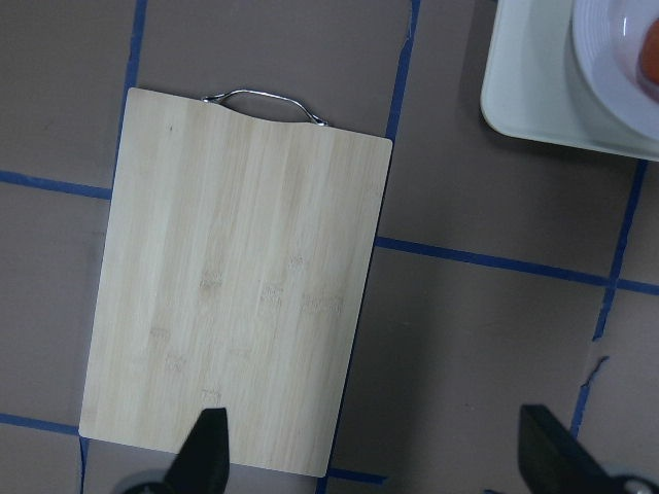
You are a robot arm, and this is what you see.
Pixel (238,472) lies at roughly 478 mm from the camera.
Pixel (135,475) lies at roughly 479 mm from the camera.
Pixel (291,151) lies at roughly 439 mm from the camera.
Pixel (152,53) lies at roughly 436 mm from the camera.
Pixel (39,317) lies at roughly 461 mm from the camera.
